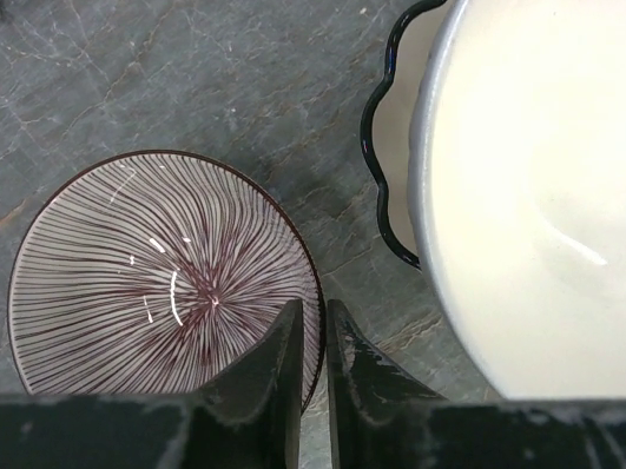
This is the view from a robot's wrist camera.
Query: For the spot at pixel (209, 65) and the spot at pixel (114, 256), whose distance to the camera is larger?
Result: the spot at pixel (209, 65)
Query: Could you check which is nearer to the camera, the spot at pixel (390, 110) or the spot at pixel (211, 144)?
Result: the spot at pixel (390, 110)
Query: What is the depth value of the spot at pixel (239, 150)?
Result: 20.6 cm
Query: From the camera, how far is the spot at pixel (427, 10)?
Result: 15.1 cm
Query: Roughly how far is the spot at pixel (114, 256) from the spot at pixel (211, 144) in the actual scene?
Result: 6.6 cm
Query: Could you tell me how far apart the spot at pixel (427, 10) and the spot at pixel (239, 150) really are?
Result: 9.6 cm
